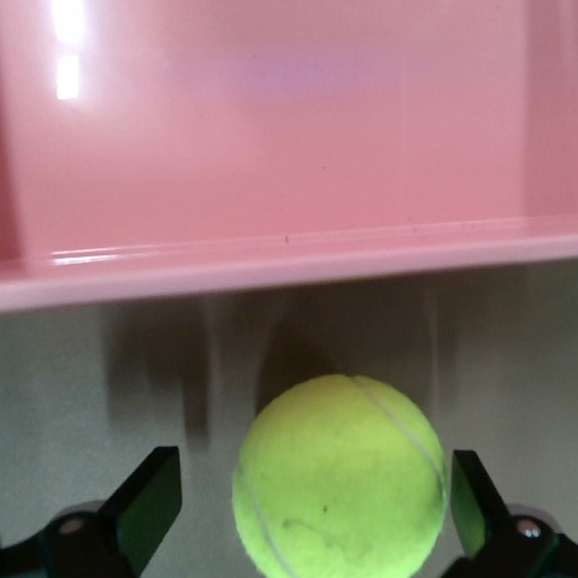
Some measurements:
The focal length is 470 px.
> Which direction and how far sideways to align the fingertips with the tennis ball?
0.3 inches to the right
